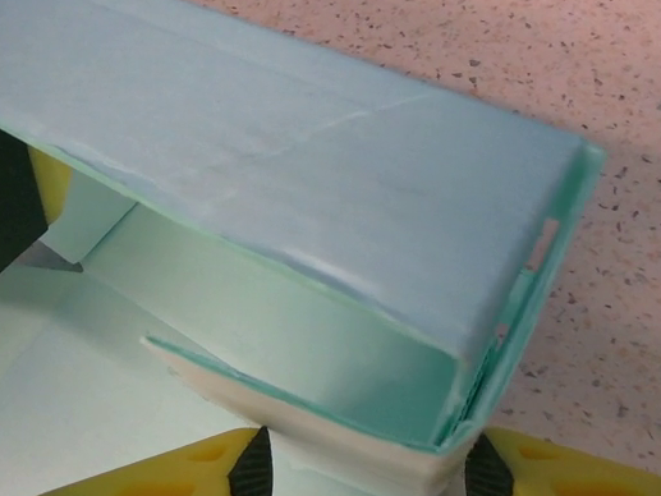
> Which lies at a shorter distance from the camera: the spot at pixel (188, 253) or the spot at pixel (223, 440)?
The spot at pixel (223, 440), it seems.
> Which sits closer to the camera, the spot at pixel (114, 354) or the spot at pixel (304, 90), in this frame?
The spot at pixel (304, 90), it seems.
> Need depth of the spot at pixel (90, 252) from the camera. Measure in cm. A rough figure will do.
19 cm or so.
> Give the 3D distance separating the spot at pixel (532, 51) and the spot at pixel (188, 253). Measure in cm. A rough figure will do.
Roughly 16 cm.
